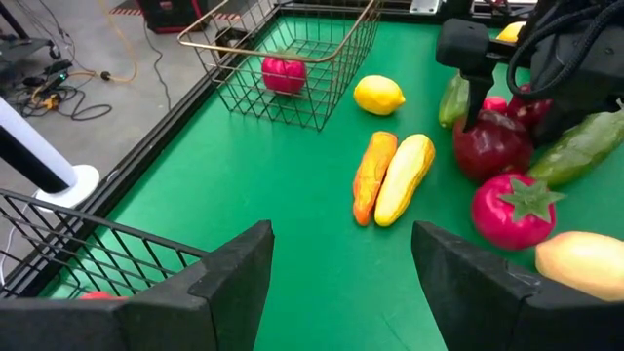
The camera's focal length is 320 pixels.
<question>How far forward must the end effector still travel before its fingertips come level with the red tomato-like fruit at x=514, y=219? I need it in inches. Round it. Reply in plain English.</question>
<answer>The gripper's remaining advance to be level with the red tomato-like fruit at x=514, y=219 is 6 in.</answer>
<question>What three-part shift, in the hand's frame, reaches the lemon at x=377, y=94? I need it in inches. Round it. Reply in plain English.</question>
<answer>In the tool frame, the lemon at x=377, y=94 is offset from the fingertips by 3 in right, 1 in up and 14 in forward.</answer>
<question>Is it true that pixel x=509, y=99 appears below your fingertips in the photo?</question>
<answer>No.</answer>
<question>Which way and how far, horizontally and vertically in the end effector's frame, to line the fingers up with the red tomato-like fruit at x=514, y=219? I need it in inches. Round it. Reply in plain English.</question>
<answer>In the tool frame, pointing the fingers straight at the red tomato-like fruit at x=514, y=219 calls for a shift of 6 in right and 3 in down.</answer>
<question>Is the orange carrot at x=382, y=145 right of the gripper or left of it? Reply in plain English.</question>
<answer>Horizontally, the orange carrot is offset from the gripper to the right.</answer>
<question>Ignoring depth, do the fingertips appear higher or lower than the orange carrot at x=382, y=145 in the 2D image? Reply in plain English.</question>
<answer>The fingertips are lower in the 2D image.</answer>
